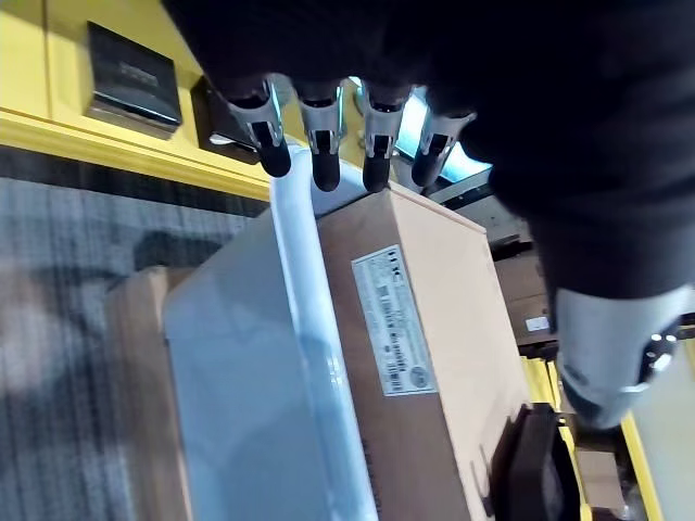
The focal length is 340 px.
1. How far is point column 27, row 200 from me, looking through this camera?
I'd say 54.0 centimeters.
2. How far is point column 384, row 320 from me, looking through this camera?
I'd say 27.0 centimeters.
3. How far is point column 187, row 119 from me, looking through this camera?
I'd say 44.1 centimeters.
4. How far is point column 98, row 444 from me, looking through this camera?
I'd say 52.8 centimeters.
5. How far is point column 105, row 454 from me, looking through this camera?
I'd say 53.3 centimeters.
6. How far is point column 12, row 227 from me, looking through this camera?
I'd say 51.7 centimeters.
